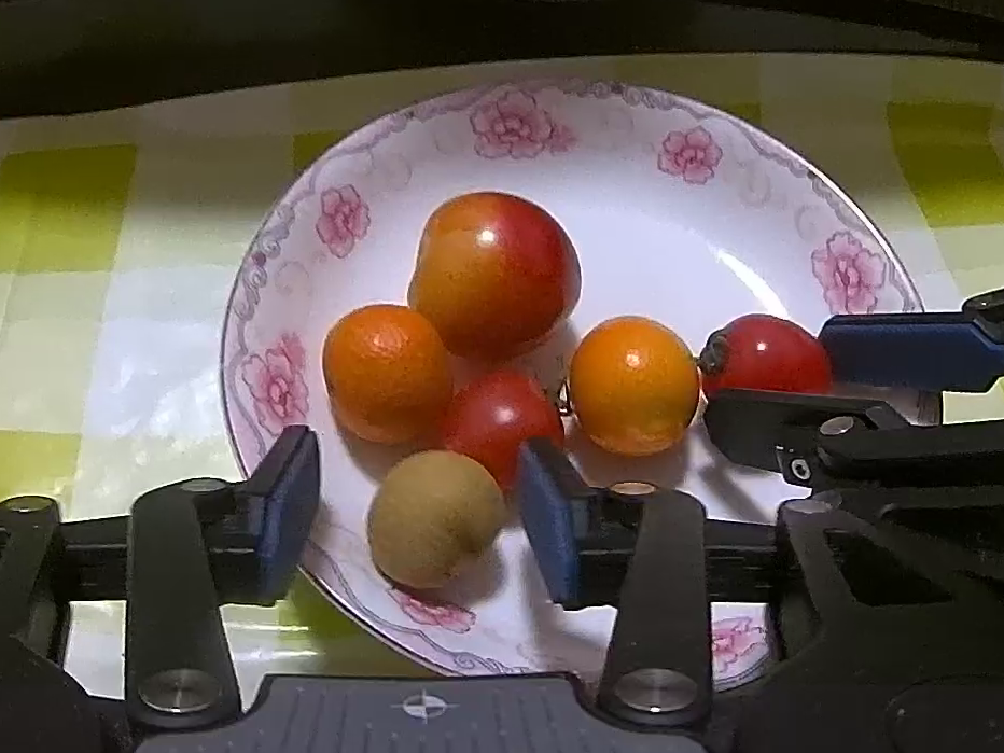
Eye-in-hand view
If paper is unrolled rightward across the image from beyond both, which of the small red tomato seen at x=757, y=353 or the large red fruit seen at x=493, y=270 vanishes under it second?
Answer:
The small red tomato.
To tow the brown fruit seen at x=434, y=518 over to the small red tomato seen at x=757, y=353, which way should the robot drag it, left or right?
Answer:
Right.
Would a gripper starting at the right edge of the image have more or less risk of hitting the plate seen at x=697, y=222 than one at the left edge?
Answer:
More.
